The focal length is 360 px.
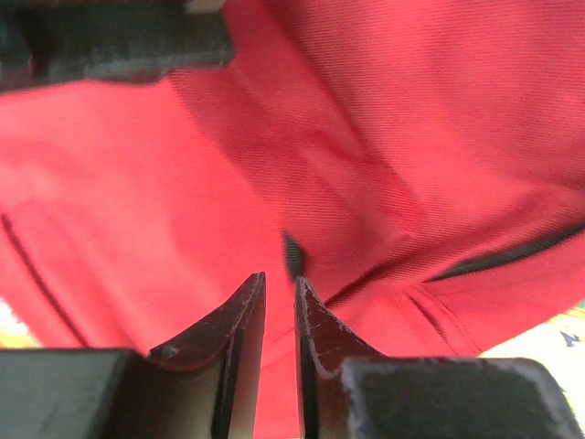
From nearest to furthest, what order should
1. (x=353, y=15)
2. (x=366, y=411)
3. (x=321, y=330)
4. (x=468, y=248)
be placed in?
(x=366, y=411), (x=321, y=330), (x=353, y=15), (x=468, y=248)

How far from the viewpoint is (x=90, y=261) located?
0.233m

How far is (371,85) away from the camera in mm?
155

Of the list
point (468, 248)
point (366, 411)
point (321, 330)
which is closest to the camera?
point (366, 411)

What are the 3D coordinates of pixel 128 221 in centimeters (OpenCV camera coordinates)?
(-10.0, 0.0, 20.9)

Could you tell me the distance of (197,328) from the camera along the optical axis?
8.7 centimetres

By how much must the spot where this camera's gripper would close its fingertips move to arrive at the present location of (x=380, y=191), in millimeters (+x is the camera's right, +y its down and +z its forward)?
(47, -39, 22)

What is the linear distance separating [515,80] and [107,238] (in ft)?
0.744

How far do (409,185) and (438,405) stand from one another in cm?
14.6

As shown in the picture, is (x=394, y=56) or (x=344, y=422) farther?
(x=394, y=56)

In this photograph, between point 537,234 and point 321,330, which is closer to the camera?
point 321,330

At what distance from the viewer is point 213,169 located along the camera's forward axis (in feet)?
0.617

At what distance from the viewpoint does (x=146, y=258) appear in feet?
0.719

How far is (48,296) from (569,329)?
1.050ft

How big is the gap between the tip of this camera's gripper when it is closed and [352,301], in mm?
56

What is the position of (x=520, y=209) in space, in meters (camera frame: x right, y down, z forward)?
(0.101, -0.006, 0.160)

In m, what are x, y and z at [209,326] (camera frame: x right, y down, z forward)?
(-0.022, 0.026, 0.088)

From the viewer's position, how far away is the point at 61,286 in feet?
0.798

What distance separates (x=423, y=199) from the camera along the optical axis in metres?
0.168

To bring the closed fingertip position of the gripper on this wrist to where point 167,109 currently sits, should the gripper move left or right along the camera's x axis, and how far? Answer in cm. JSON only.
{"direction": "left", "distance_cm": 5.9}

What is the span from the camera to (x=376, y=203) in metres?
0.171

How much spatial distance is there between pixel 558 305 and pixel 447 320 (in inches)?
1.91

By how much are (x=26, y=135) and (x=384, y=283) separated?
225 mm

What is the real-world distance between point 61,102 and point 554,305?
10.79 inches

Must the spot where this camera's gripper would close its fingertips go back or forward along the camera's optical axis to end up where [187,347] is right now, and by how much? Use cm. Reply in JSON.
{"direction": "back", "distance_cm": 7.6}

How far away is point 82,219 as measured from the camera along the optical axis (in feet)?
0.713

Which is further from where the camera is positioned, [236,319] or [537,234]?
[537,234]
